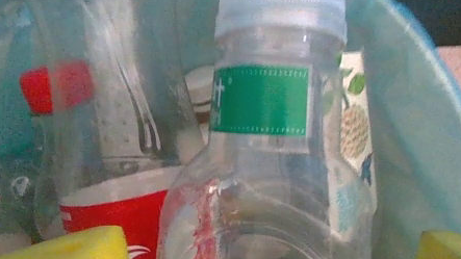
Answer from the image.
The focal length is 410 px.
> If the two vertical halves of the frame changed places, would the red label at (x=113, y=216) be found to the right of the centre line?
a) no
b) yes
b)
> If this photo were flipped top-to-bottom, on which side would the bin at (x=431, y=154) appear, left or right?
a) left
b) right
b)
